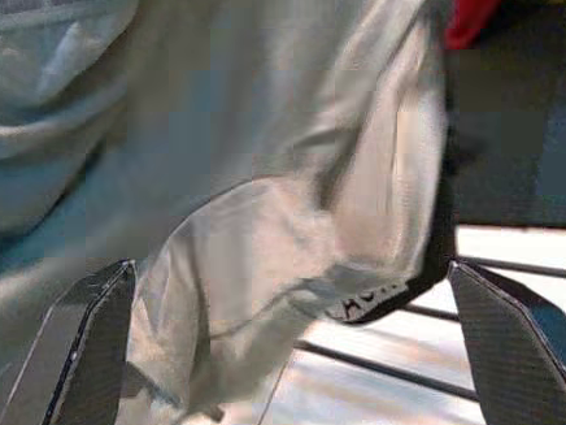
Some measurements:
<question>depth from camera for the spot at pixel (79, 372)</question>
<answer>around 7.4 cm</answer>
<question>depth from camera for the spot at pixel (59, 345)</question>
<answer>around 7.6 cm</answer>
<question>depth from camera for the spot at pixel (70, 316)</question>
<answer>around 8.1 cm</answer>
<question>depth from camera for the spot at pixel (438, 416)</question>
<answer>around 78.6 cm</answer>
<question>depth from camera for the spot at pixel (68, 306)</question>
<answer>around 8.3 cm</answer>
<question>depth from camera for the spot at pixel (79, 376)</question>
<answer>around 7.4 cm</answer>
